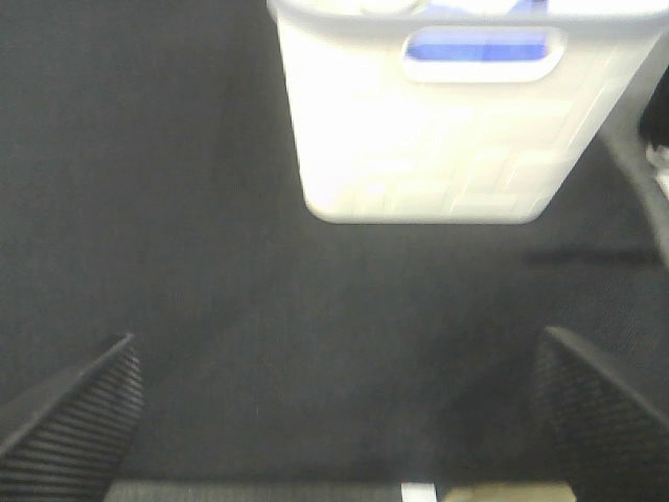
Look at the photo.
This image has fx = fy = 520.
Camera distance of the surface at (52,270)? Tell me briefly.
Answer: The surface at (52,270) sits about 0.424 meters away.
Let me know the depth of the surface at (28,133). Tell me briefly.
Answer: Close to 0.522 meters.
What's the distance from my viewpoint to the surface at (54,222)? Tell me briefly.
Answer: Around 0.454 meters.
Tell me how far into the scene the surface at (36,131) sits, measured from the camera. Tell me briefly.
Answer: It's roughly 0.524 meters from the lens.
Check whether the distance from the camera to the surface at (625,48) exceeds 0.4 meters.
Answer: no
How far from the camera would you say the surface at (596,140) is? Tell me briefly.
Answer: 0.517 meters or so.
Report the depth value at the surface at (132,51). Tell me briefly.
Answer: Depth: 0.606 meters.
